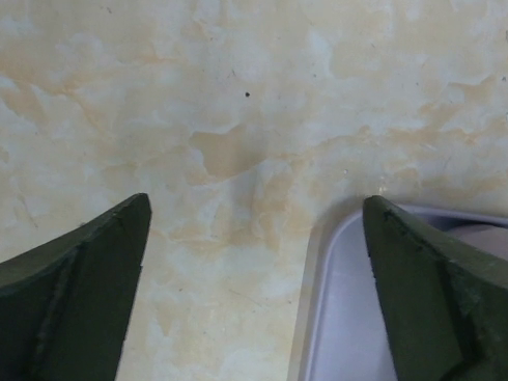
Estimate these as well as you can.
- Looking at the gripper, is the tray at (x=333, y=339) off to its left or its right?
= right
- Tell me the distance from the viewpoint to the tray at (x=333, y=339). (Unit: inches) Roughly is fine. Leave out the unit.
= 9
